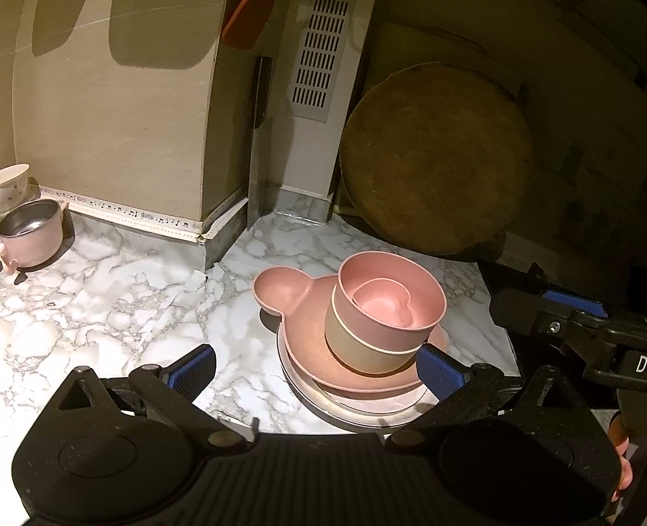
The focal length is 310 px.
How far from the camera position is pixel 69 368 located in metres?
0.242

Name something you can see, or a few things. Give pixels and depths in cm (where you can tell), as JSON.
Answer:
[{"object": "steel-lined pink pot", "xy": [28, 236]}, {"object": "beige bowl", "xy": [362, 349], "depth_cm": 28.0}, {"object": "heart-shaped dish", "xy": [383, 305], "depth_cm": 34.1}, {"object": "round wooden board", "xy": [437, 161], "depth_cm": 51.0}, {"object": "paler plate", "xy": [320, 401], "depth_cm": 27.7}, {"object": "pink bowl", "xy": [404, 328]}]

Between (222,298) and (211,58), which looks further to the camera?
(222,298)

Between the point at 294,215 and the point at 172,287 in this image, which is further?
the point at 294,215

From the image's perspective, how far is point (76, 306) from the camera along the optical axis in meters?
0.310

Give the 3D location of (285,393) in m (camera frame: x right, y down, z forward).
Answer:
(-0.039, 0.134, 0.301)

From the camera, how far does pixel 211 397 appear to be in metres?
0.275

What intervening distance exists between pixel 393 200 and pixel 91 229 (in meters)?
0.538

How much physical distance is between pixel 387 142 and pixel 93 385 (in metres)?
0.534

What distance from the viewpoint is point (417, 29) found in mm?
481

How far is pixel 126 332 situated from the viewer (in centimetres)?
30.7

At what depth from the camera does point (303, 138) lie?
0.551m

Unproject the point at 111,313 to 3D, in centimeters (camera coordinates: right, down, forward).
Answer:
(-26.4, 6.2, 32.1)

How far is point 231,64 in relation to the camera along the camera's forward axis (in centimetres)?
32.0

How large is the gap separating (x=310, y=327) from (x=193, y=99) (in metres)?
0.298

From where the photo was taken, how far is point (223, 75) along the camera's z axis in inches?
12.37

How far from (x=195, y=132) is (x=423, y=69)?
36.9cm

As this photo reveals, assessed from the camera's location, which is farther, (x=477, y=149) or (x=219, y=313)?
(x=477, y=149)
